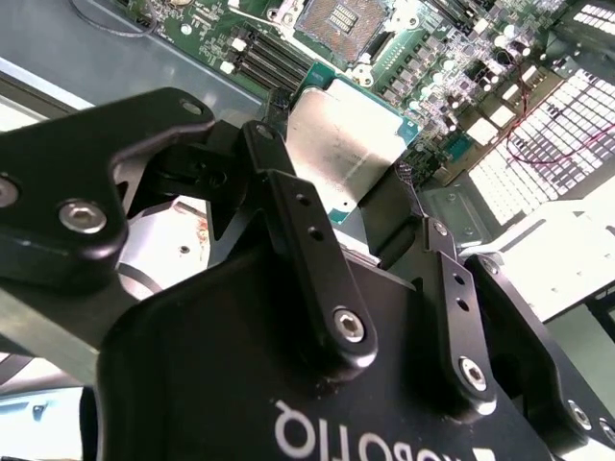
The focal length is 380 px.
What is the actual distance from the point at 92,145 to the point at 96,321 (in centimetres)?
3.7

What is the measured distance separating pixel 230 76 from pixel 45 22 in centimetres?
14.5

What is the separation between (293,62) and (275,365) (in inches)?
11.73

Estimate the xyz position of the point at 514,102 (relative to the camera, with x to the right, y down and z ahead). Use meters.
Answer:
(0.178, -0.108, 0.320)

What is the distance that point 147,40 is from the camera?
0.981 feet

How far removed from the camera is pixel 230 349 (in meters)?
0.064

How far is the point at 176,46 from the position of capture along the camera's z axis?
309 millimetres

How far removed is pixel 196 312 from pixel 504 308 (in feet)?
0.304

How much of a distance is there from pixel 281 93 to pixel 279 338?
0.106 meters

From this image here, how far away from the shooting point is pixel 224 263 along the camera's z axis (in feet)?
0.262

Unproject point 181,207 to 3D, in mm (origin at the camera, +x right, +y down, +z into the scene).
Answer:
(-139, -24, 428)

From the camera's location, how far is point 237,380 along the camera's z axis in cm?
6.0

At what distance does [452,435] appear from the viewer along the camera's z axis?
7.2 cm

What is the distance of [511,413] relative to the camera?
0.281ft

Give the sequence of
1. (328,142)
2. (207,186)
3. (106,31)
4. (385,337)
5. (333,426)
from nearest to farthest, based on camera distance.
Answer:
(333,426)
(385,337)
(207,186)
(328,142)
(106,31)

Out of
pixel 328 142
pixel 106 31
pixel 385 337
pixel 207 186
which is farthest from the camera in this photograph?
pixel 106 31

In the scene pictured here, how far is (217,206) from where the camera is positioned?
0.380 feet

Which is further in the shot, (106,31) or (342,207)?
(106,31)

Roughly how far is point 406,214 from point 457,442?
3.28 inches

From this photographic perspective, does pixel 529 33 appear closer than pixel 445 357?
No

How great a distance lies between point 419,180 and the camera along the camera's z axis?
0.402m

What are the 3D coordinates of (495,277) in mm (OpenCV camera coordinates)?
(61, 15, 121)

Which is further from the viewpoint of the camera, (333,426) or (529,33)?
(529,33)
